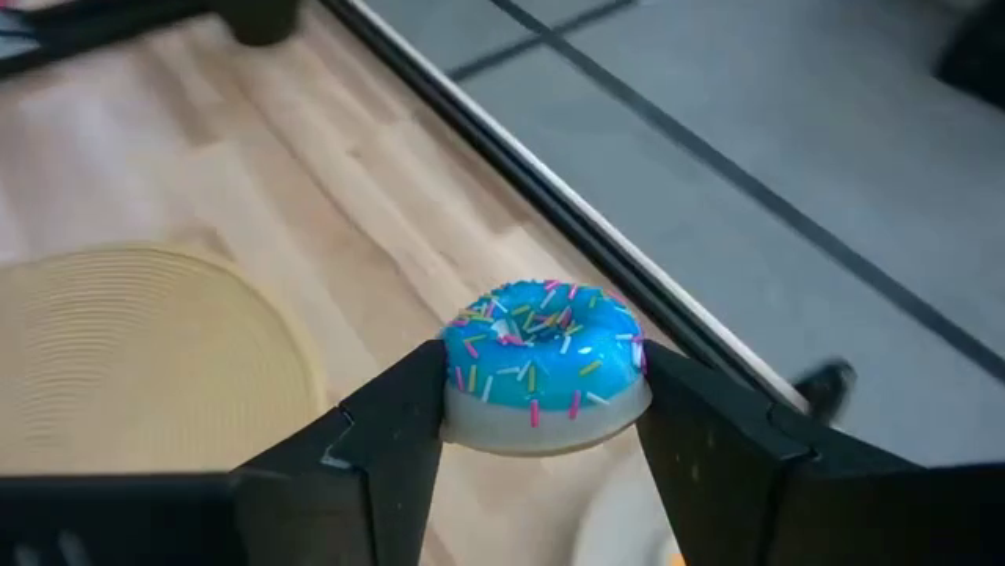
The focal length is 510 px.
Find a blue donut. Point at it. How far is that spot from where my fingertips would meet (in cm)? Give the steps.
Where the fingertips would meet: pixel (550, 366), depth ≈ 10.9 cm
Blue donut: pixel (545, 365), depth ≈ 8.7 cm
Ahead = object depth - fingertip depth = 8.7 - 10.9 = -2.2 cm
Right of the fingertips ≈ -0.3 cm
Down from the fingertips ≈ -0.4 cm
Straight-line distance = √(ahead² + right² + down²) = √((-2.2)² + (-0.3)² + (-0.4)²) = 2.3 cm
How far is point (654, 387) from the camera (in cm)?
9.7
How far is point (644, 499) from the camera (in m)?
0.32
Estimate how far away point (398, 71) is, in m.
0.53
